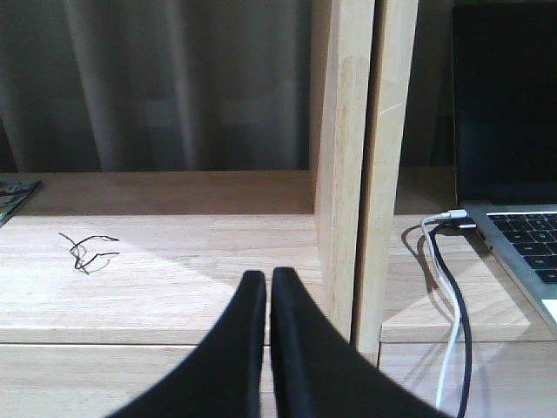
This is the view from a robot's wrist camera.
nearer to lens (the surface at (429, 37) / the surface at (144, 330)) = the surface at (144, 330)
the surface at (344, 283) camera depth = 0.308 meters
3D dist the surface at (401, 217) to the surface at (53, 252) = 0.364 meters
lens-to-surface at (178, 381) distance = 0.068 meters
greater camera distance (the surface at (28, 352), the surface at (53, 252)) = the surface at (53, 252)
straight-line distance the surface at (429, 37) to the surface at (344, 283) = 0.398 meters
the surface at (401, 217) observed depth = 0.476 meters
